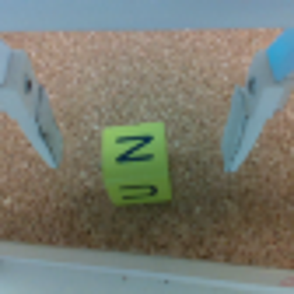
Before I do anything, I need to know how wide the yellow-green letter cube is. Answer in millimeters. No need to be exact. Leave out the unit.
34

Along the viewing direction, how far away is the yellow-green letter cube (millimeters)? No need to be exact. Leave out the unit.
197

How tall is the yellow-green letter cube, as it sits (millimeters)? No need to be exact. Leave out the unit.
34

